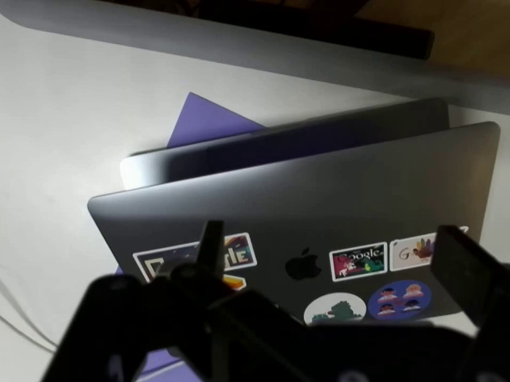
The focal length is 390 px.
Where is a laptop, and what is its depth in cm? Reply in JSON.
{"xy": [358, 128], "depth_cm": 36.2}
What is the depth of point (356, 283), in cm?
35.2
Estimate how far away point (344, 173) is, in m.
0.289
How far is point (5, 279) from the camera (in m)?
0.405
